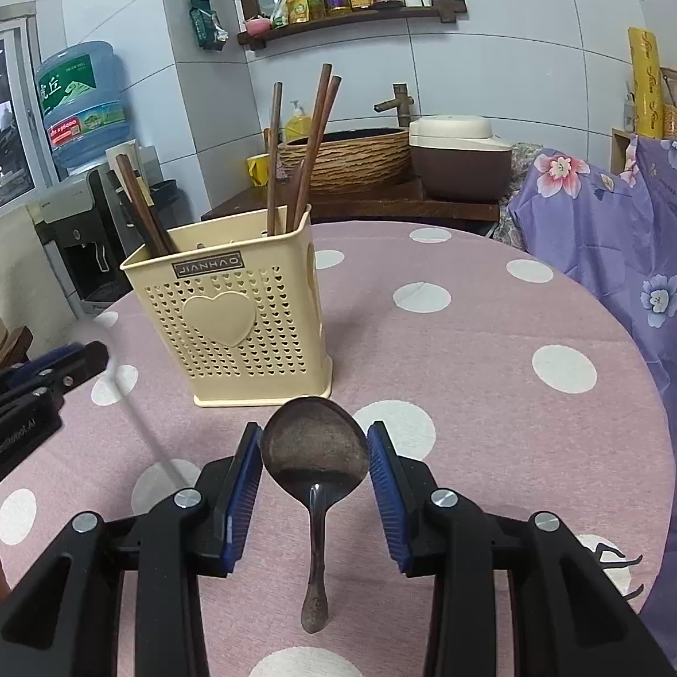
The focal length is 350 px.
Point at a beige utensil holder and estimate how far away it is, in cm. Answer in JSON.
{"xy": [233, 307], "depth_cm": 24.9}
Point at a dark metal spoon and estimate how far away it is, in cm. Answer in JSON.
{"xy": [315, 449], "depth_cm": 11.4}
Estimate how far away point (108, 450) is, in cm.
29.5
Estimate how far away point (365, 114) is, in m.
1.02
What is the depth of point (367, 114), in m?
1.01
